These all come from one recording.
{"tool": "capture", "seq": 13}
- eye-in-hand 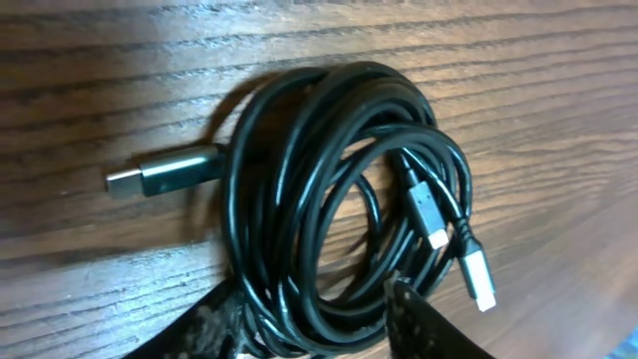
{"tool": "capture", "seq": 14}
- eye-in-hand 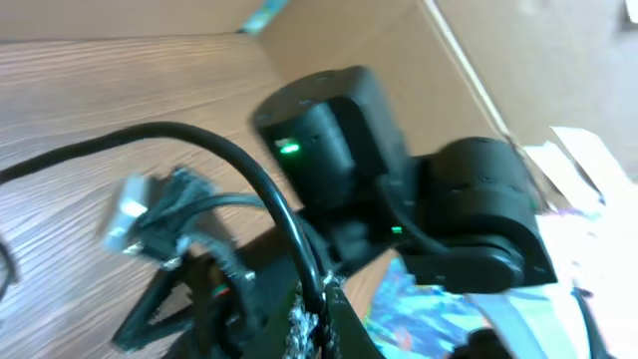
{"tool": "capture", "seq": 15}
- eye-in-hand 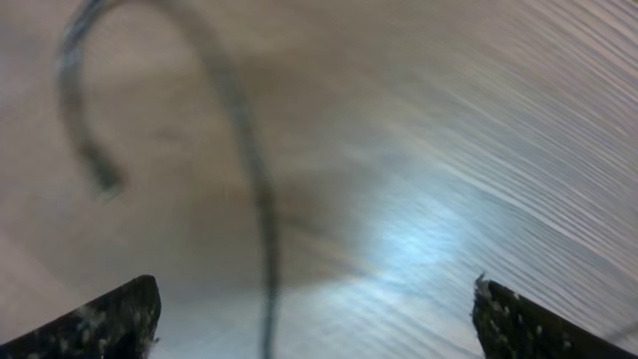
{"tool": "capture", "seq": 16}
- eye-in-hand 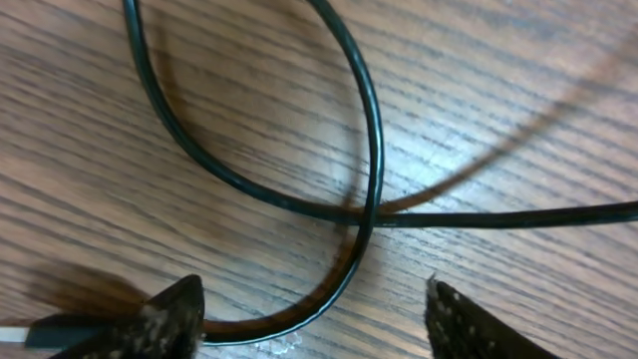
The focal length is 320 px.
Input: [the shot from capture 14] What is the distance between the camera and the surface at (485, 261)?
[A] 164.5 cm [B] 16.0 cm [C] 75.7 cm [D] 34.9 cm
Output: B
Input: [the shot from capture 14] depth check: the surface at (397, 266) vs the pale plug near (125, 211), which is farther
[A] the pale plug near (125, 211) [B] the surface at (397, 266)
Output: B
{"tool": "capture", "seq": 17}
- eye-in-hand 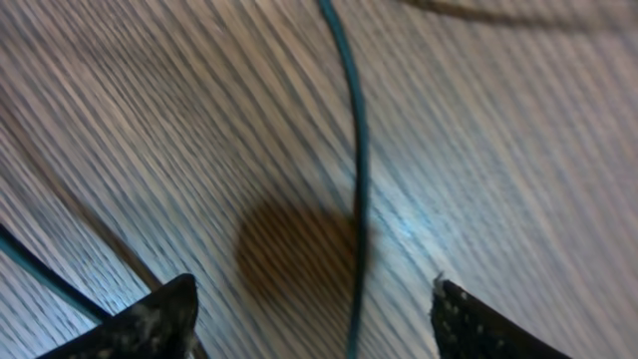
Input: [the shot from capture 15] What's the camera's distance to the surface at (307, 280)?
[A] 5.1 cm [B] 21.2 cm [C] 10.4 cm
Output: B
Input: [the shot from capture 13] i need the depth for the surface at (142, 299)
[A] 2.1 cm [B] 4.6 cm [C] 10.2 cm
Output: C
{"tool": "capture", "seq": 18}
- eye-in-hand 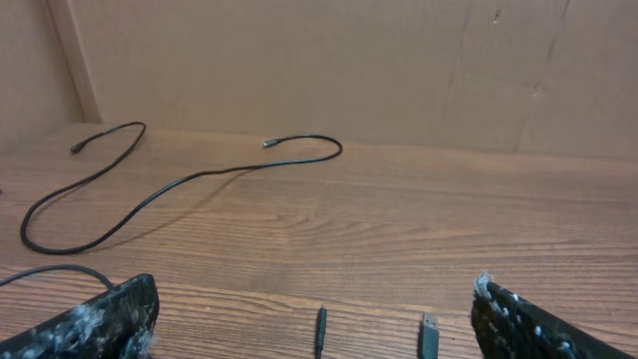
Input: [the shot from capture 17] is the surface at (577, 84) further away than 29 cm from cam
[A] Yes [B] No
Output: B
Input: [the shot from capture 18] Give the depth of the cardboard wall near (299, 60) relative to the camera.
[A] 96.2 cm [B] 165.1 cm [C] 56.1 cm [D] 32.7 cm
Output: C
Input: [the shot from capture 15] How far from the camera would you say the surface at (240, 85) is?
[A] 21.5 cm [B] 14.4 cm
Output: A
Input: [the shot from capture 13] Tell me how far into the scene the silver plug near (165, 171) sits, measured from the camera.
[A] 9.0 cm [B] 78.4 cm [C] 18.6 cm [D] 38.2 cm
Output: A
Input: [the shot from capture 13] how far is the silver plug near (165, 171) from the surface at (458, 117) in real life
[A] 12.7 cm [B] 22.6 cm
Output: A
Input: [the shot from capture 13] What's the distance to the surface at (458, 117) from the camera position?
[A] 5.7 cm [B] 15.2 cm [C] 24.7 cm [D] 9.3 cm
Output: B
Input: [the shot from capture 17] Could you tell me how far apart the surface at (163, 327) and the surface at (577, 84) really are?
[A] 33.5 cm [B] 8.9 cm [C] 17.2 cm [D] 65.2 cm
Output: C
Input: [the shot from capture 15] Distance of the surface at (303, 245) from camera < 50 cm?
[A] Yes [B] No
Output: A
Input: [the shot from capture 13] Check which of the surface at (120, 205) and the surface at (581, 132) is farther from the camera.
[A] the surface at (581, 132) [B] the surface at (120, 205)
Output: A
